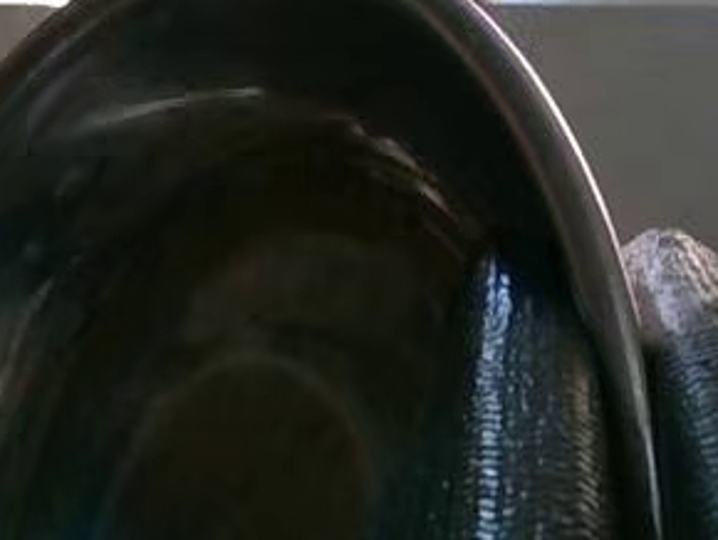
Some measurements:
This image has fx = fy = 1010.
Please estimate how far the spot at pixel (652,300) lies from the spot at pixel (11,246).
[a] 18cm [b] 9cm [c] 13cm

c

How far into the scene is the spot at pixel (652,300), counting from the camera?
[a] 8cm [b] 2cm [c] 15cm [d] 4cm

a

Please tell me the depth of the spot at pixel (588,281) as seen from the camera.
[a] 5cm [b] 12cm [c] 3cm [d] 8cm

d

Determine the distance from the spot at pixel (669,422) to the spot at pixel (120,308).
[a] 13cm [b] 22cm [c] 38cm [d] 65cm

a

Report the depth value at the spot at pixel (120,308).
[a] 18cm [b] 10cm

a

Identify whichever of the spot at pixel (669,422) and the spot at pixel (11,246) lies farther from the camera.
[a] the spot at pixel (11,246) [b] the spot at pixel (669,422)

a

